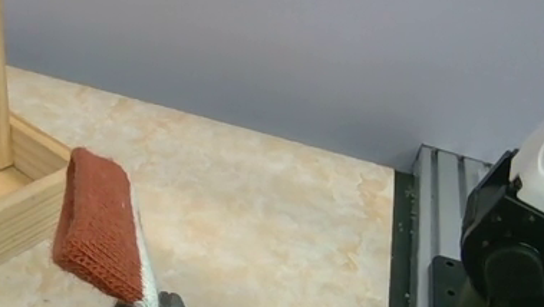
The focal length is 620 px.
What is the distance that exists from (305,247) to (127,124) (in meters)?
0.252

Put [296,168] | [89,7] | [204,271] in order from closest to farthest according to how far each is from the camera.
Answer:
[204,271] → [296,168] → [89,7]

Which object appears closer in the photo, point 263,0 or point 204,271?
point 204,271

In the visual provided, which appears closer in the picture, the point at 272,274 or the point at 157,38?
the point at 272,274

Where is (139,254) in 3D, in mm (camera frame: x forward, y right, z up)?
(125, -27, -21)

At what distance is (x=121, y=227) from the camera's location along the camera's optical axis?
13.2 centimetres

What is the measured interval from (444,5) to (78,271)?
0.660 metres

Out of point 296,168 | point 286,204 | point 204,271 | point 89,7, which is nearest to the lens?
point 204,271

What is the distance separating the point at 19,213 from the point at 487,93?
1.726 feet

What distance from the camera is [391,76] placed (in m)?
0.756

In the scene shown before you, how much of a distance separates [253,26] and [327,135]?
162 mm

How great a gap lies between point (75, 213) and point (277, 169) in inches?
21.61

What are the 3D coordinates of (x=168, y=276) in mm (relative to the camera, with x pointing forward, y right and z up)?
(500, -85, -101)

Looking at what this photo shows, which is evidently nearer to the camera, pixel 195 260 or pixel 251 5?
pixel 195 260

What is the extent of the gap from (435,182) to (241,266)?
28.5 cm

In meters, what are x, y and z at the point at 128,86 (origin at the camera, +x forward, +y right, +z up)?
(0.815, -0.190, 0.088)

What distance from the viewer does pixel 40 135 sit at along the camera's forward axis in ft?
1.765

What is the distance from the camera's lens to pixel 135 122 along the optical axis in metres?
0.692

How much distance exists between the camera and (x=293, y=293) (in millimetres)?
519

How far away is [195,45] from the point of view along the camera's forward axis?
77.5cm

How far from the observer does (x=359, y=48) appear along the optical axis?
0.746 metres

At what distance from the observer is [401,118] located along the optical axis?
775 mm

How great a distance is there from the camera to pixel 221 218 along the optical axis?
0.580 metres
